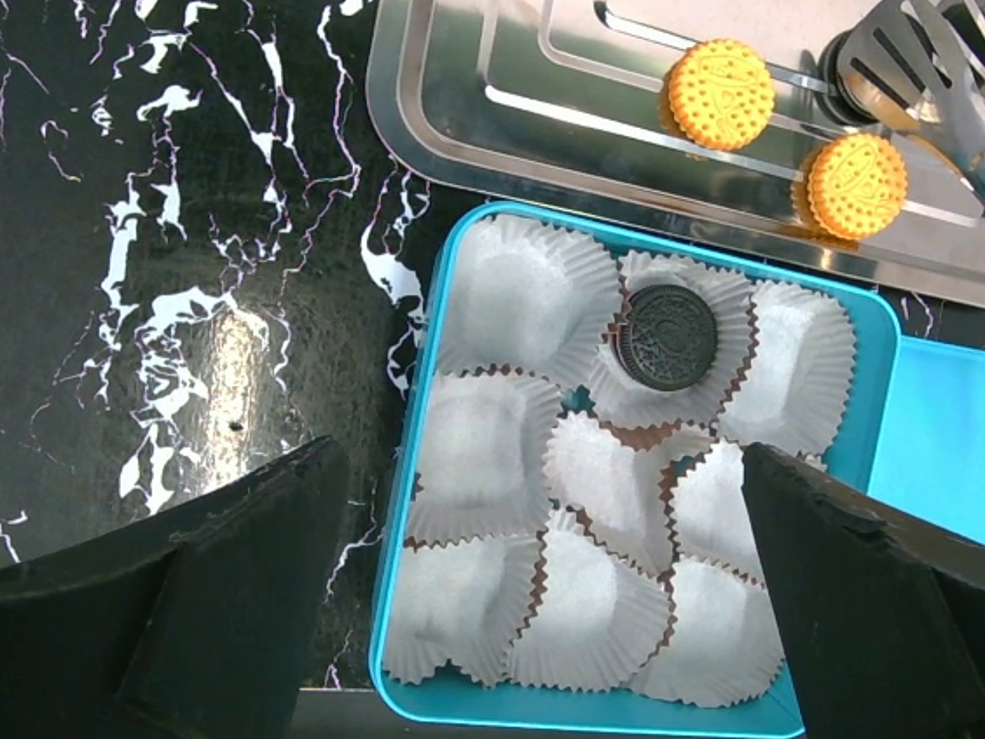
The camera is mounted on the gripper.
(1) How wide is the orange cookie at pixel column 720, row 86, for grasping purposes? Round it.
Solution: 0.05 m.
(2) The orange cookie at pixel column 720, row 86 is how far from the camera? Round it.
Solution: 0.29 m.
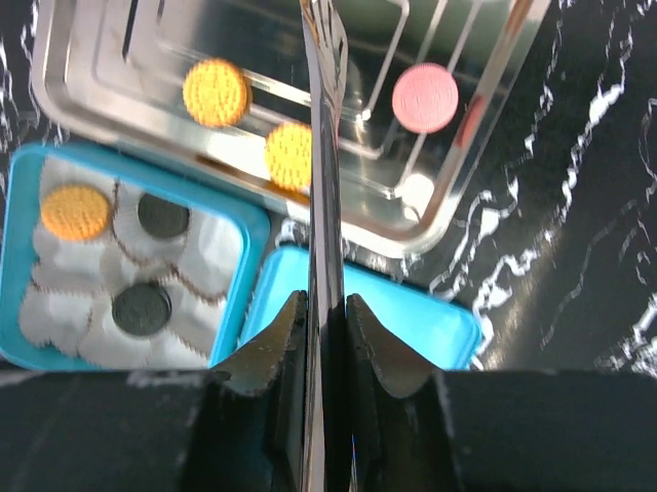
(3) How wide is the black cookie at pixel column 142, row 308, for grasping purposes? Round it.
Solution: 0.05 m.
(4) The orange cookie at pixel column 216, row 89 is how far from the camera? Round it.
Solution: 0.30 m.
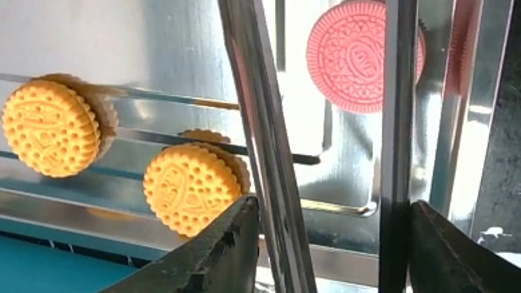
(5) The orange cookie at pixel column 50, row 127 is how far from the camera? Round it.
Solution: 0.24 m.
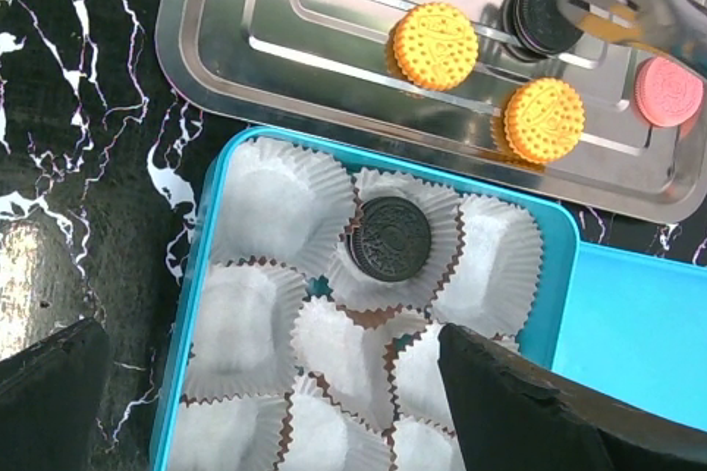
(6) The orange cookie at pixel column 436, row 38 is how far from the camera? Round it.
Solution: 0.31 m.
